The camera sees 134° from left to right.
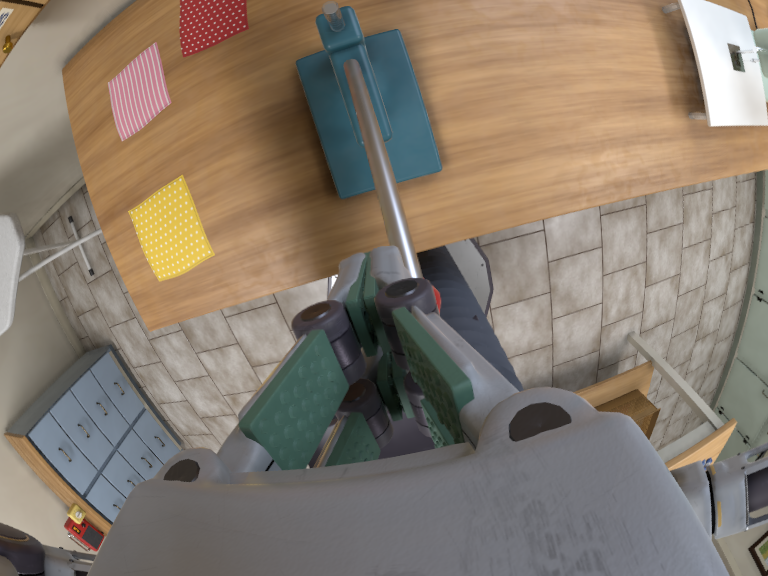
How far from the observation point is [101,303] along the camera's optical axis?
4.809 ft

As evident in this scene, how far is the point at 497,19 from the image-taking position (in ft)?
1.21

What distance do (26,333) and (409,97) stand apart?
2.45m

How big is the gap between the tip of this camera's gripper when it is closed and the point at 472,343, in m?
0.36

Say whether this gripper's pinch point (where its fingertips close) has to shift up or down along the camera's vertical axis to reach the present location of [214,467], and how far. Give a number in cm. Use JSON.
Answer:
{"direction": "down", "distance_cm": 1.6}

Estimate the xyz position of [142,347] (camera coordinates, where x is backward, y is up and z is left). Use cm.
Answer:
(-157.8, -35.7, 144.8)

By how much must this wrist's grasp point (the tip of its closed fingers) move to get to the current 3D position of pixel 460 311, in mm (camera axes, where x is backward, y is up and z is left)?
(-410, -26, -127)

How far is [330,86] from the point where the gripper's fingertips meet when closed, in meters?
0.41

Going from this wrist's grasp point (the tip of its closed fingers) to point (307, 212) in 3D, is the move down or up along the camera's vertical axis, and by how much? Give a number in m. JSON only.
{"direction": "up", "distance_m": 0.133}

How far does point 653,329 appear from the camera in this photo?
149.4 cm

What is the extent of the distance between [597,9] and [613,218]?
3.808 feet

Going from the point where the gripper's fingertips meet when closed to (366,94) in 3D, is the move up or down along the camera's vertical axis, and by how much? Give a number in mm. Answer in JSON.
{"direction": "up", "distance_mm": 185}

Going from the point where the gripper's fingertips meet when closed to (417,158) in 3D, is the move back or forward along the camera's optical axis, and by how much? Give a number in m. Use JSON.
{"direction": "forward", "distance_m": 0.317}

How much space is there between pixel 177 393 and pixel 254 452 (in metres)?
2.18

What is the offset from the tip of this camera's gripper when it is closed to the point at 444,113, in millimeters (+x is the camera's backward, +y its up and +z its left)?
(-311, 275, -90)

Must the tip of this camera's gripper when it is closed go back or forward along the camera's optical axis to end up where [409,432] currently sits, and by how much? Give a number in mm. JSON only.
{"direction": "forward", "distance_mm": 239}

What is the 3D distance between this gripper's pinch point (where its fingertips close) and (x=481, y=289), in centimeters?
105.0

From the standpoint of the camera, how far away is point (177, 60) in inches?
15.29

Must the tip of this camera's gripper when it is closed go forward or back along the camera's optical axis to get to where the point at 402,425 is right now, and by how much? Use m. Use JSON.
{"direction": "forward", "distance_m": 0.234}

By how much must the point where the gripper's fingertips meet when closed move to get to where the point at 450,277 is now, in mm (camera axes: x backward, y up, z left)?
(-557, 36, -140)
